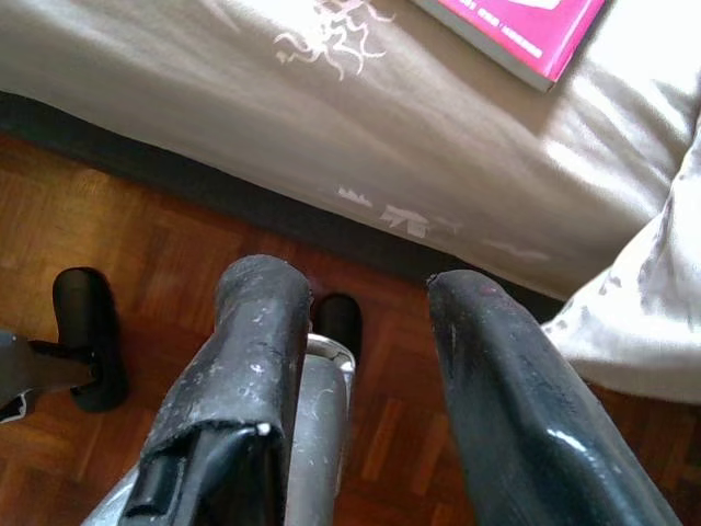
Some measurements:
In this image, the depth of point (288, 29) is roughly 22.2 centimeters.
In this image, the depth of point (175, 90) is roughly 25.6 centimeters.
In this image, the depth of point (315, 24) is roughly 22.1 centimeters.
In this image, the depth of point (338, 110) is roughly 24.4 centimeters.
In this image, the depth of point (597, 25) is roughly 22.7 centimeters.
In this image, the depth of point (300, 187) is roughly 32.6 centimeters.
